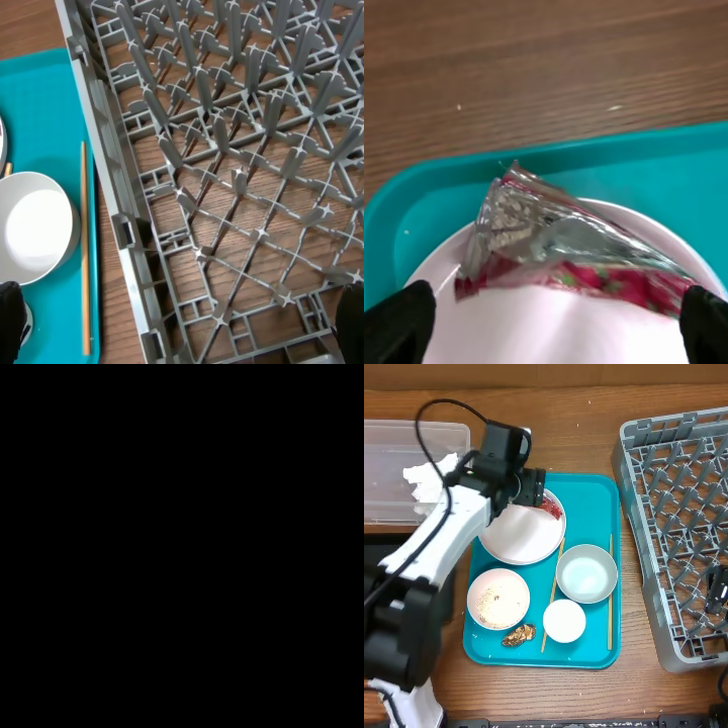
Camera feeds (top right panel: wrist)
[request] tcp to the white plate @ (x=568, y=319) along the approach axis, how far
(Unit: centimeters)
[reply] 5.7
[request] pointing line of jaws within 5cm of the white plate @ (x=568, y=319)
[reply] no
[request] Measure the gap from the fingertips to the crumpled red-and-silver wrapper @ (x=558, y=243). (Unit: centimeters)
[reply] 5.8
